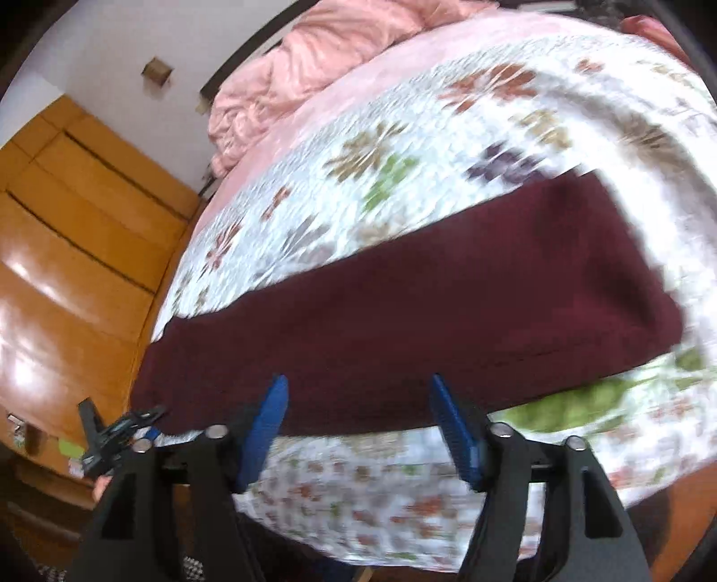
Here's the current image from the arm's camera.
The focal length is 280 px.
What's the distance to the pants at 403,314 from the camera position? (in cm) 19.0
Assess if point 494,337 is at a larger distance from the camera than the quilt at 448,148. no
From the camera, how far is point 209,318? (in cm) 37.9
